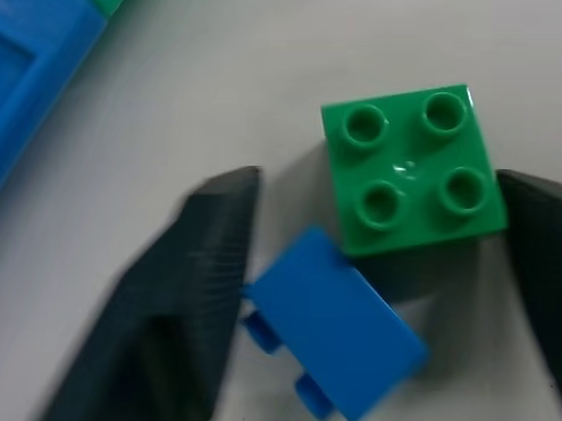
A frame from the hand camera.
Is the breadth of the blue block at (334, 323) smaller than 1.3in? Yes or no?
yes
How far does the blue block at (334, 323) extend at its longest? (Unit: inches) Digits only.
1.3
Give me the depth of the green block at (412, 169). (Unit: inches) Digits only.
3.5
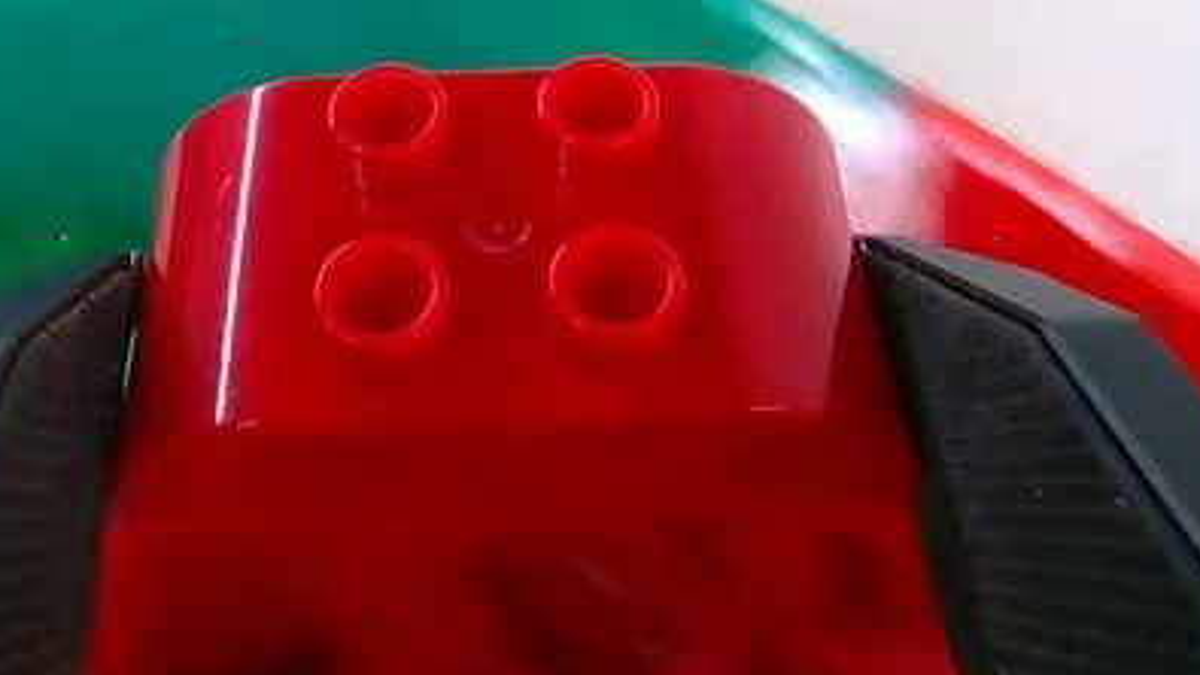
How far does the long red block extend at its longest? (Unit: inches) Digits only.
2.2
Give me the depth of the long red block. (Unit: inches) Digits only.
3.4
